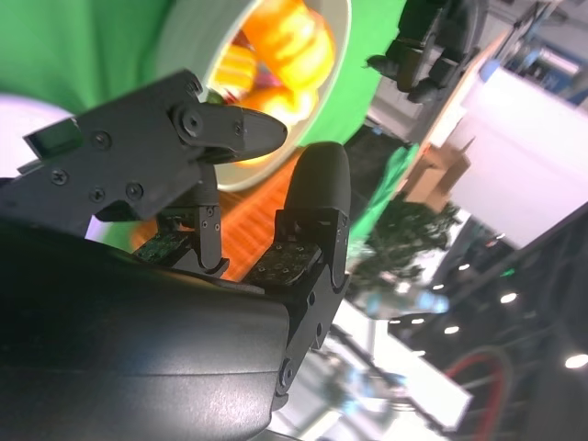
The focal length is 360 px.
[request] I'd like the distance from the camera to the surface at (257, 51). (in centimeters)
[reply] Around 29.9 cm.
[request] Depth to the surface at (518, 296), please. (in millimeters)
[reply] The surface at (518, 296) sits about 5410 mm away.
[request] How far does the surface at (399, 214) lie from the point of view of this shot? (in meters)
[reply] 4.774 m.
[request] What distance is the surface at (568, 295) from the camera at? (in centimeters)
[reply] About 425.7 cm from the camera.
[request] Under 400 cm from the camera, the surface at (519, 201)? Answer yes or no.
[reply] Yes.
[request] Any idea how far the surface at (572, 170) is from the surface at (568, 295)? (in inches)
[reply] About 112.2 in, straight-line.
